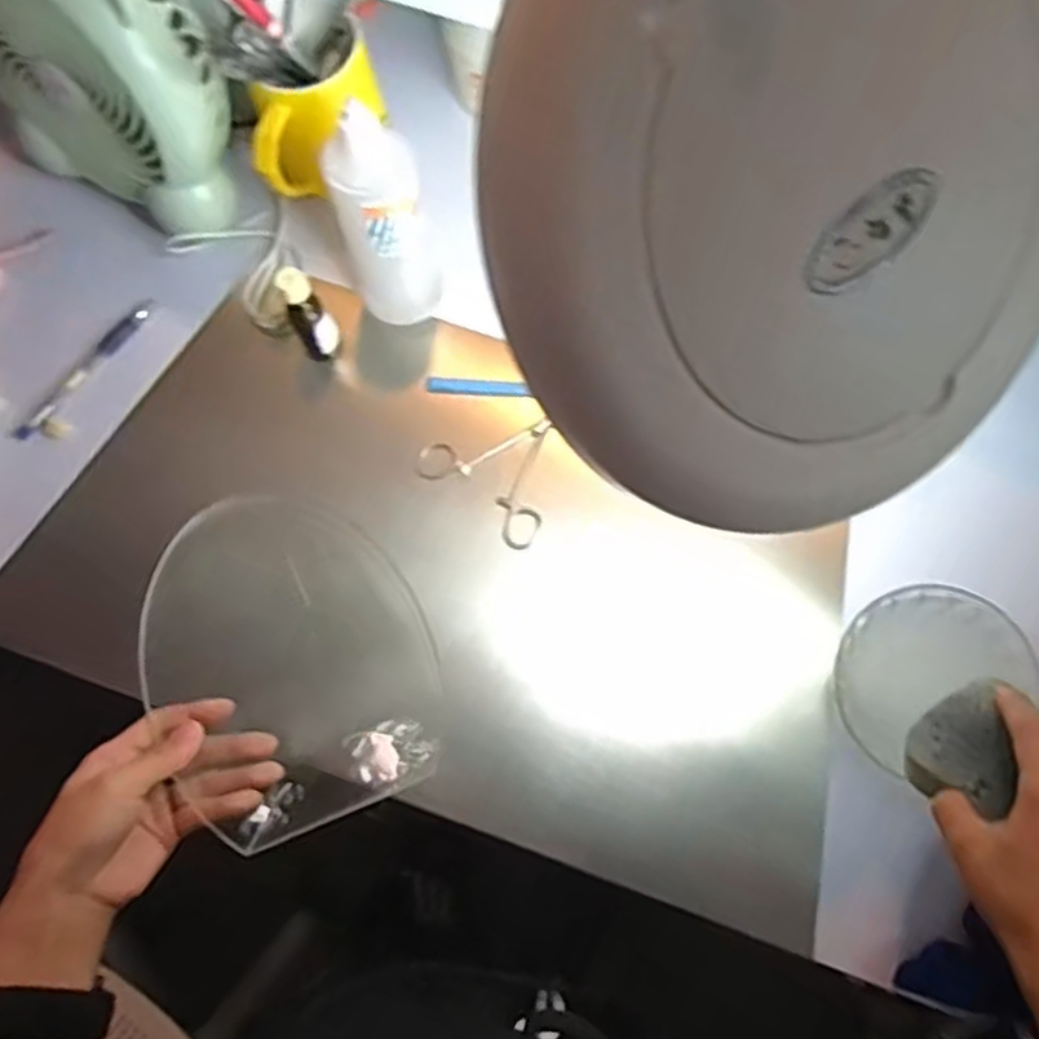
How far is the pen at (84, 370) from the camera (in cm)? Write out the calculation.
Edges: (151, 300), (25, 439)
Actual size across the view ≈ 13.7 cm
Size in the image = sqrt((151 - 25)^2 + (439 - 300)^2) = 188 px
Focal length ≈ 880 px
Distance = focal length * actual size / size in the image = 880 * 13.7 / 188 = 64.1 cm
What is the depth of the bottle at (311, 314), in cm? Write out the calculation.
Edges: (278, 268), (335, 358)
Actual size across the view ≈ 7.4 cm
Size in the image = sqrt((335 - 278)^2 + (358 - 268)^2) = 107 px
Distance = focal length * actual size / size in the image = 880 * 7.4 / 107 = 60.9 cm
